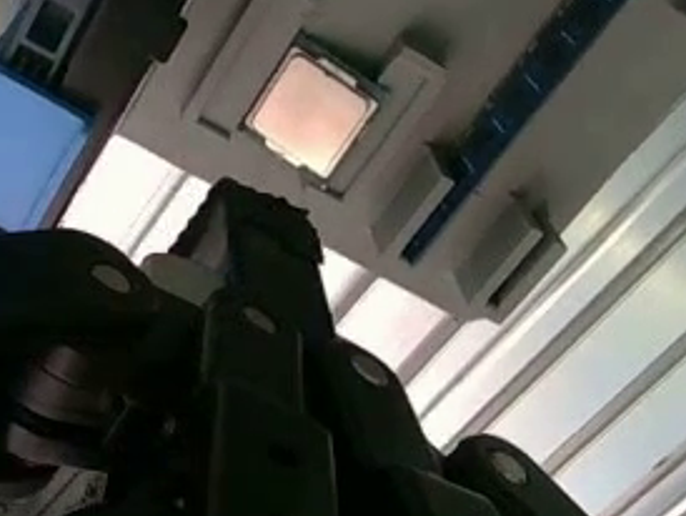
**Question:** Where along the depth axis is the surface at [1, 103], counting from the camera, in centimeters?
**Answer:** ~16.1cm.

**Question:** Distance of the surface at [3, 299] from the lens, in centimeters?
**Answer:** ~9.7cm.

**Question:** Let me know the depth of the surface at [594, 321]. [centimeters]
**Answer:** ~39.3cm.

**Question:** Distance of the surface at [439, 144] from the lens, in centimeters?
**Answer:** ~33.8cm.

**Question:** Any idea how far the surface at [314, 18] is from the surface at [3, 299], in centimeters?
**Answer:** ~23.1cm.

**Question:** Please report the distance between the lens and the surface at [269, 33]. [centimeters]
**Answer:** ~30.7cm.

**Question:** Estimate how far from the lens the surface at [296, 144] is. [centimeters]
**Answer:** ~32.5cm.

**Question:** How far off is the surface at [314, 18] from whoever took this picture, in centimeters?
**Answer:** ~31.3cm.

